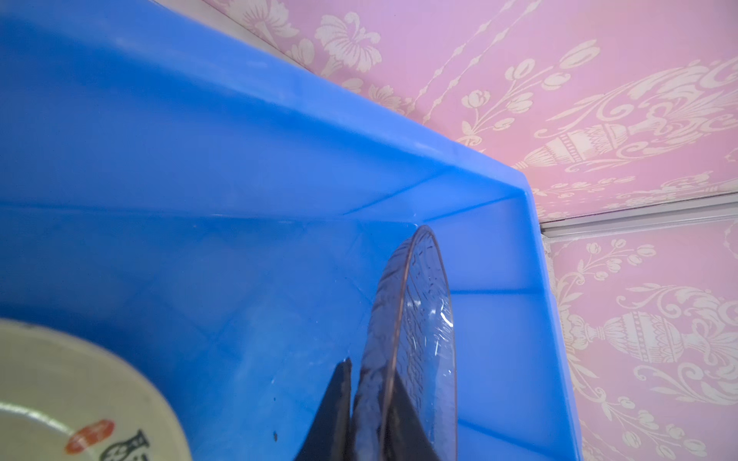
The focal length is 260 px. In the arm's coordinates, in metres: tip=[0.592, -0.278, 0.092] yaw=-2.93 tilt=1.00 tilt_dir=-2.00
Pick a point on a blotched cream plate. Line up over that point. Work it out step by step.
Blotched cream plate: at (80, 407)
Where the gripper would land: (286, 350)
Error right in the image ~ -0.075 m
Error up in the image ~ -0.006 m
Image right, in the arm's axes = (cos(yaw), sin(yaw)) = (cos(-2.93), sin(-2.93)) = (-0.978, -0.210)
Image up, in the arm's axes = (-sin(yaw), cos(yaw)) = (0.210, -0.978)
Move = error right * image right + error up * image up = -0.075 * (-0.978, -0.210) + (-0.006) * (0.210, -0.978) = (0.072, 0.022) m
Target = tip + move = (0.592, -0.278) + (0.072, 0.022) = (0.664, -0.256) m
Distance to move = sqrt(0.072**2 + 0.022**2) = 0.075 m
Lined up before moving (within 0.02 m)? 0.075 >= 0.02, so no
